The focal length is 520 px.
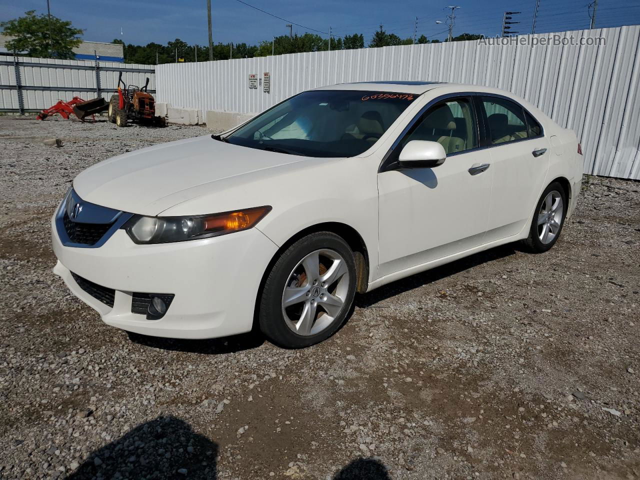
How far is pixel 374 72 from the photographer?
518 inches

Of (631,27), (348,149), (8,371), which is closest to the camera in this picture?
(8,371)

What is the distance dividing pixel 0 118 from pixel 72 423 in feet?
77.2

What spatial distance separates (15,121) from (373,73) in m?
15.3

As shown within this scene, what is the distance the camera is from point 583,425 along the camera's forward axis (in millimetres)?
2676

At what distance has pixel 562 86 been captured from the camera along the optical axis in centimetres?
988

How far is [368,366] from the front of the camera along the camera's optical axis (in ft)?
10.4

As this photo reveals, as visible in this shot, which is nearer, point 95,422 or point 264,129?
point 95,422

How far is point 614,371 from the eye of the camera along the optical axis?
3.21 meters

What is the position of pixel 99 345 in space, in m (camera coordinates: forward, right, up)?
(3.27, -1.38, -0.66)

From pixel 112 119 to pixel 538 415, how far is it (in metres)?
20.6

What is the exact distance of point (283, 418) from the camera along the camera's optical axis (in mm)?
2660

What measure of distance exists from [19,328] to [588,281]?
15.0 feet

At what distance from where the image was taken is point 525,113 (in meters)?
4.86

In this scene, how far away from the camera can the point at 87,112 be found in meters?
20.0

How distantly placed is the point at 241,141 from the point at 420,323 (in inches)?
77.2

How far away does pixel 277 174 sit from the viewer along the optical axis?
309 cm

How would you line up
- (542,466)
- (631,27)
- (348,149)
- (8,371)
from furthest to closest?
(631,27) > (348,149) > (8,371) > (542,466)

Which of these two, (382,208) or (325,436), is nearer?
(325,436)

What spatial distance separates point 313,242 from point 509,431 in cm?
144

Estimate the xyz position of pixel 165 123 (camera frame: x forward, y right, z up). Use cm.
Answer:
(2056, -608, 460)

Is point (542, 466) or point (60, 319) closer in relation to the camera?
point (542, 466)

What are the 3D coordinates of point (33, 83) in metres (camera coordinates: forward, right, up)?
(24.89, -13.66, 7.46)
